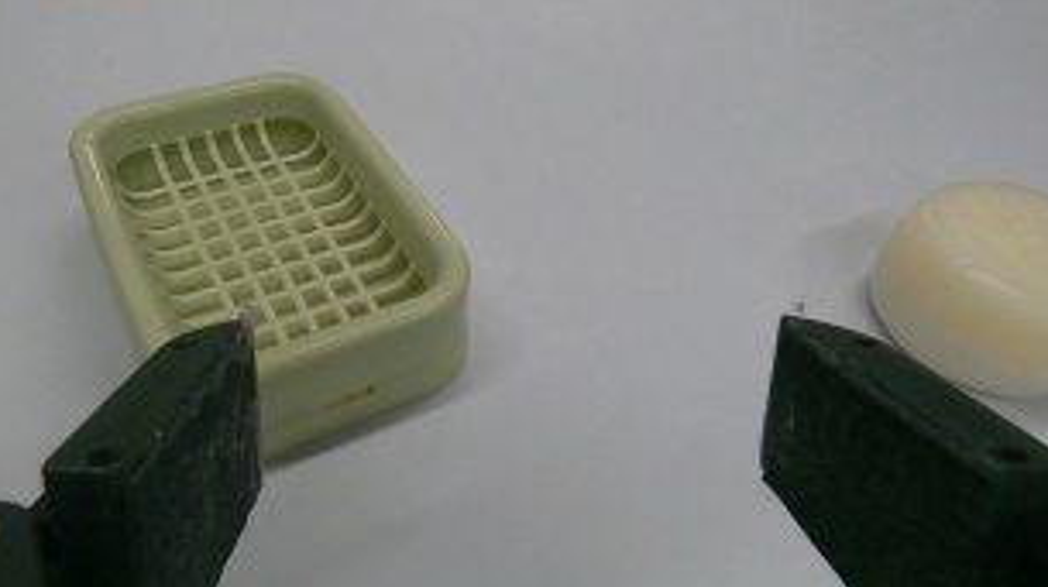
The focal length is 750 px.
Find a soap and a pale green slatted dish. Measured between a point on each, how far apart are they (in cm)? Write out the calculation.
Soap: at (1011, 286), depth ≈ 20.2 cm
Pale green slatted dish: at (266, 224), depth ≈ 22.2 cm
Offset across the image ≈ 20.8 cm
Depth offset = 22.2 − 20.2 = 2.0 cm
Straight-line distance = √(offset across the image² + depth offset²) = √(20.8² + 2.0²) = 20.9 cm
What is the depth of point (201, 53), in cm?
31.8
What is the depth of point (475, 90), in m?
0.31
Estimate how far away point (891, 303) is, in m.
0.22
